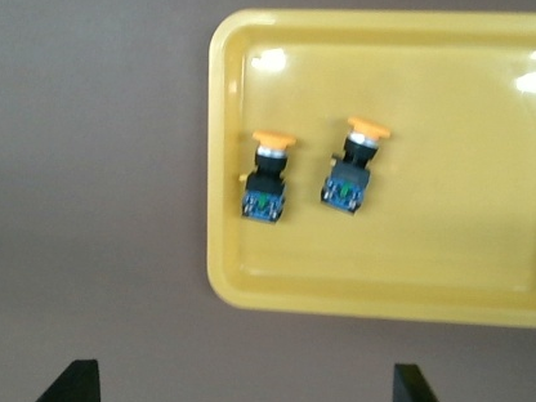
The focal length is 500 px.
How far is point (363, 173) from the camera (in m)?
0.43
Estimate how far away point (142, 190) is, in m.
0.48
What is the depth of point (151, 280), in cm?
49.6
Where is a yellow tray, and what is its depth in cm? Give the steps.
Location: (470, 229)
Endpoints: (406, 318), (413, 12)
Size in pixels = √((413 - 406)² + (318 - 12)²) = 306 px
Physical size ≈ 26.7 cm
Depth = focal length × physical size / size in pixels = 500 × 26.7 / 306 = 43.6 cm
